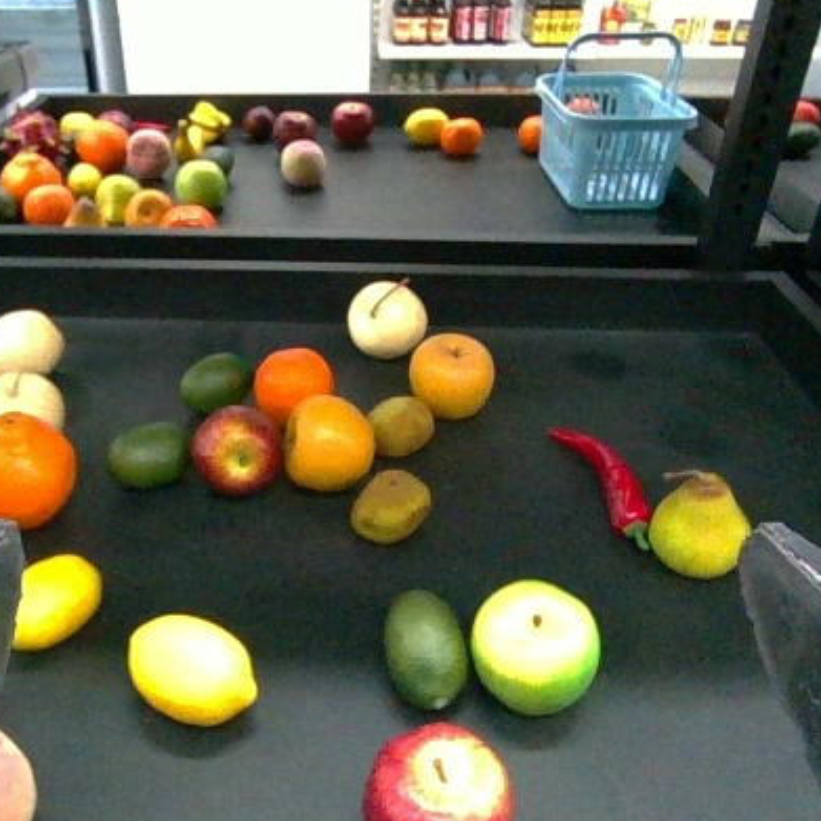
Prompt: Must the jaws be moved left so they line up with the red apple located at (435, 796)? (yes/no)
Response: no

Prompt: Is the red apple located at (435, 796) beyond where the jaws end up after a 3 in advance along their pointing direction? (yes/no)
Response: yes

